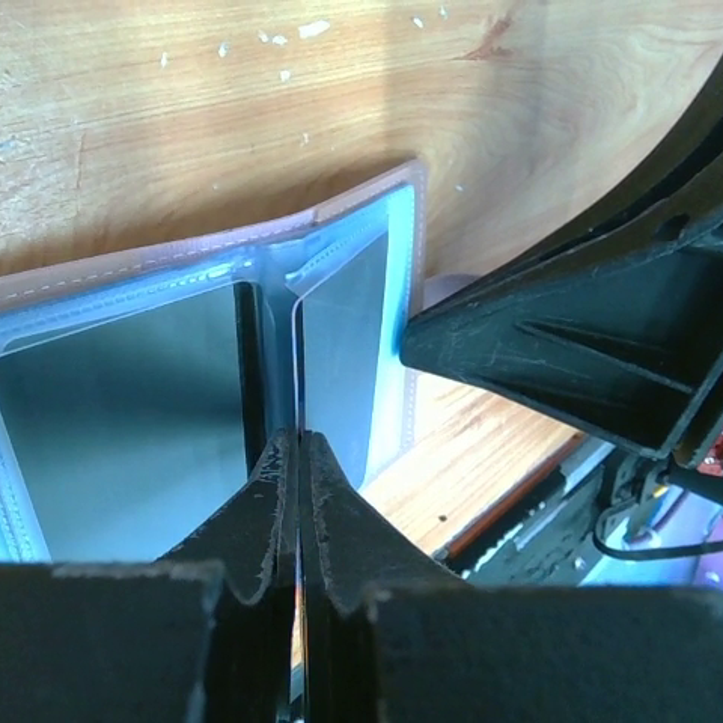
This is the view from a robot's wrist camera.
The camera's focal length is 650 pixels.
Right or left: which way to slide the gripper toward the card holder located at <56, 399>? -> left
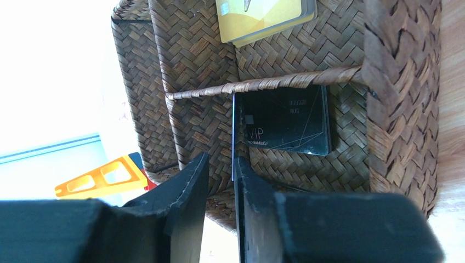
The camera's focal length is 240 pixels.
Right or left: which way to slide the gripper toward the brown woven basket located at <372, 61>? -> right
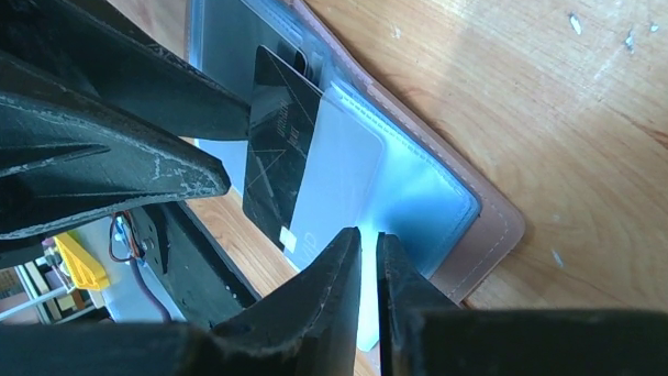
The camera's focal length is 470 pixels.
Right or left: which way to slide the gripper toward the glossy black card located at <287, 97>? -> left
